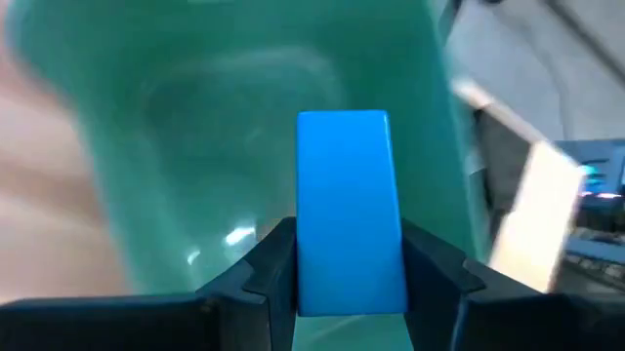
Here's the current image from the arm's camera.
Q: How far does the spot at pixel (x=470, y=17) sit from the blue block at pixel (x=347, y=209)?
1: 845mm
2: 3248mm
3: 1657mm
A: 3
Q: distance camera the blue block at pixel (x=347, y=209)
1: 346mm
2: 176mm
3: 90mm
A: 3
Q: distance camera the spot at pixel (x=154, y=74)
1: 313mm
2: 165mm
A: 2
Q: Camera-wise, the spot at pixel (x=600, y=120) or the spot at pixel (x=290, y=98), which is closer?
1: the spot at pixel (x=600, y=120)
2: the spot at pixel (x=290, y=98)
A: 2
